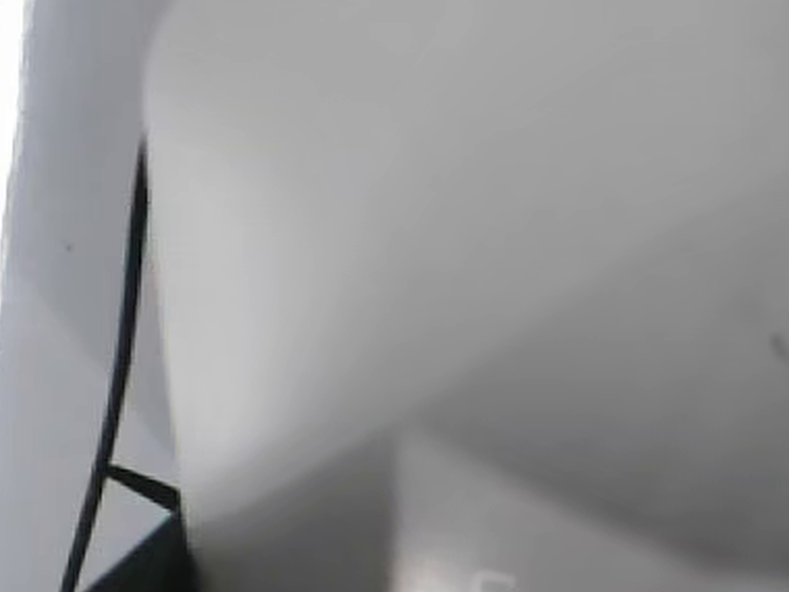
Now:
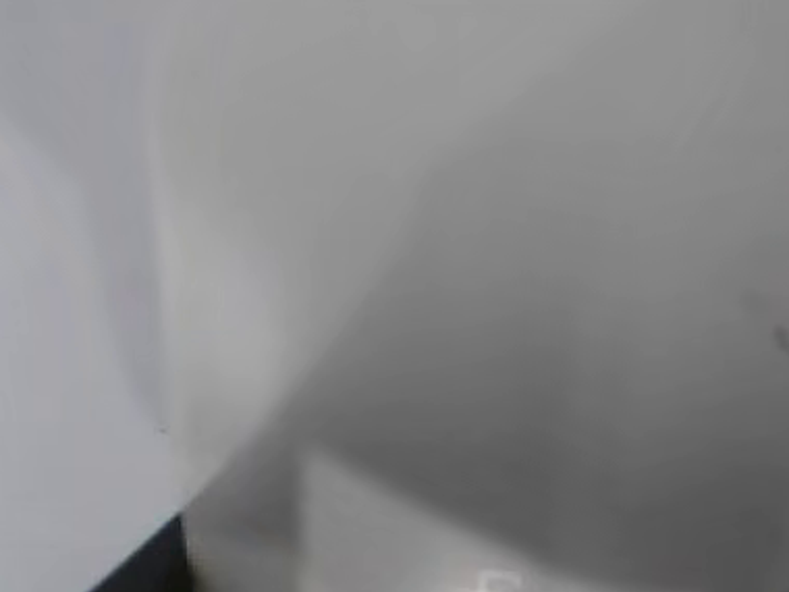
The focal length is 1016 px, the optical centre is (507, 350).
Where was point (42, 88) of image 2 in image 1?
out of view
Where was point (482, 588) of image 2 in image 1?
moved
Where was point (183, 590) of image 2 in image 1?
on the gripper
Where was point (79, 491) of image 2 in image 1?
out of view
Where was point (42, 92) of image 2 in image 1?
out of view
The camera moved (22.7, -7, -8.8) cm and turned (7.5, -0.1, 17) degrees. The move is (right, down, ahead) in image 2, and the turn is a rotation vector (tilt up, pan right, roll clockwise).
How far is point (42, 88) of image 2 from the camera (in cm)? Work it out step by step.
In image 1: out of view, so can't triangulate
Depth by eye ≈ 15.7 cm
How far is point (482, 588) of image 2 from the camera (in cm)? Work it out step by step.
In image 1: it moved, so can't triangulate
Depth by eye ≈ 9.6 cm
